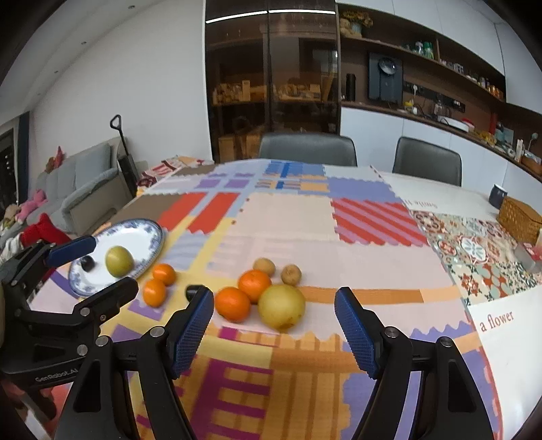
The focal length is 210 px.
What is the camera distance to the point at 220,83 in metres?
1.133

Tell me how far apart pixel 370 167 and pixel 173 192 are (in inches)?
26.51

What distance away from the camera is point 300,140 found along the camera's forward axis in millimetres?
722

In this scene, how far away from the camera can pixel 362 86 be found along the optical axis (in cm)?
115.4

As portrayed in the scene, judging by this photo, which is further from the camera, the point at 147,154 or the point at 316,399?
the point at 147,154

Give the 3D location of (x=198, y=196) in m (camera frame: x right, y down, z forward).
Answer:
(-0.191, -0.094, 0.498)

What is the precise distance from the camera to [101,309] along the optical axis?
0.295ft

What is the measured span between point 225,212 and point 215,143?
3.645ft

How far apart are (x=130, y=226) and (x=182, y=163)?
133.4 cm

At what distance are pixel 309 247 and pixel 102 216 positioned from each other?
6.947ft

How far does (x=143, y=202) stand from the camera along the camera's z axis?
48.8 cm

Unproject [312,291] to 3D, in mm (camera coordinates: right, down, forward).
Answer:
(47, 72, 251)

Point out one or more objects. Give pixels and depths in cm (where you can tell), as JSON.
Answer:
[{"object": "dark plum", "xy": [87, 263]}, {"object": "green fruit", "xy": [119, 261], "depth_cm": 24.2}]

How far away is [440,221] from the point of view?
0.388m

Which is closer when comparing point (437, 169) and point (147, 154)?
point (437, 169)

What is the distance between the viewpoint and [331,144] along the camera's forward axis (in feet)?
2.329

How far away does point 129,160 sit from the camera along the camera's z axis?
5.048 ft

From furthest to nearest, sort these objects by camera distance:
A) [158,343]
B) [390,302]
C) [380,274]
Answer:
[380,274], [390,302], [158,343]
